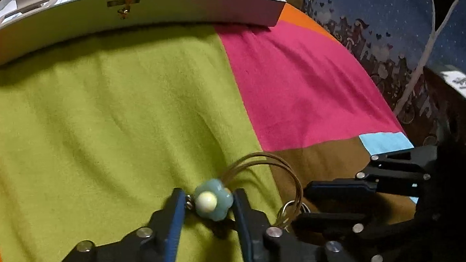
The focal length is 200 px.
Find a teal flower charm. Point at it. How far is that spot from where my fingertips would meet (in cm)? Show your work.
Where the fingertips would meet: pixel (208, 195), depth ≈ 13.1 cm
Teal flower charm: pixel (212, 198), depth ≈ 10.4 cm
Forward = object depth - fingertip depth = 10.4 - 13.1 = -2.7 cm
Right of the fingertips ≈ 0.2 cm
Down from the fingertips ≈ -0.6 cm
Distance = √(forward² + right² + down²) = √((-2.7)² + 0.2² + (-0.6)²) = 2.8 cm
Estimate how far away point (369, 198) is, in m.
0.108
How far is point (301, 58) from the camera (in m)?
0.193
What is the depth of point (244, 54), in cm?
16.5
